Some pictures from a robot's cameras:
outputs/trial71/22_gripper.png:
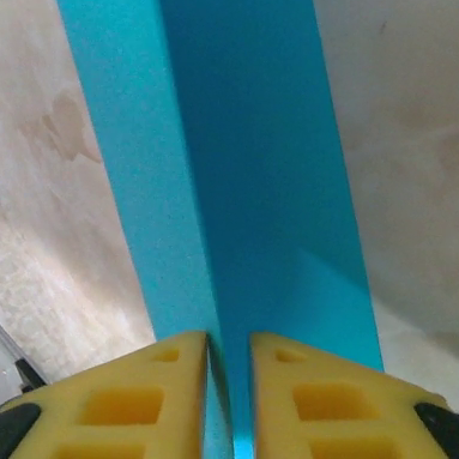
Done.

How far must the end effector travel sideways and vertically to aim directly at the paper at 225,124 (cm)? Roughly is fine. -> left: 0 cm and up: 5 cm
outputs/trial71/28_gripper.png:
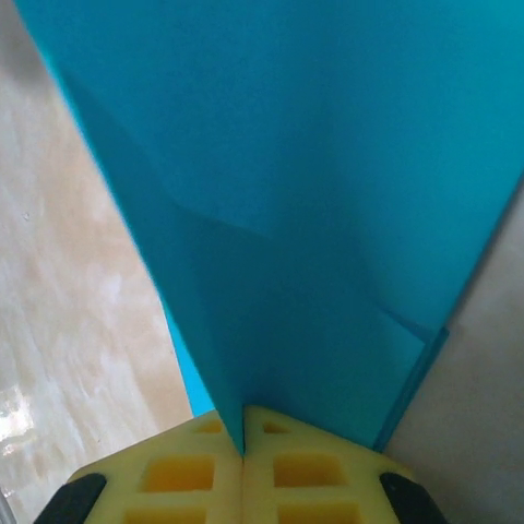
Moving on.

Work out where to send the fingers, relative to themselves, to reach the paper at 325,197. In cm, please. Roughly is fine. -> right: 1 cm, up: 5 cm and back: 0 cm
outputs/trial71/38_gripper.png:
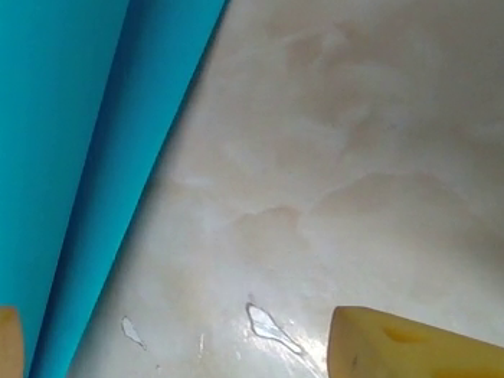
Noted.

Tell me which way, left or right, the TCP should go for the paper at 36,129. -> left
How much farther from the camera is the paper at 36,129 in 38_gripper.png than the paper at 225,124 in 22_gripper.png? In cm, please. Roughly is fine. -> 6 cm
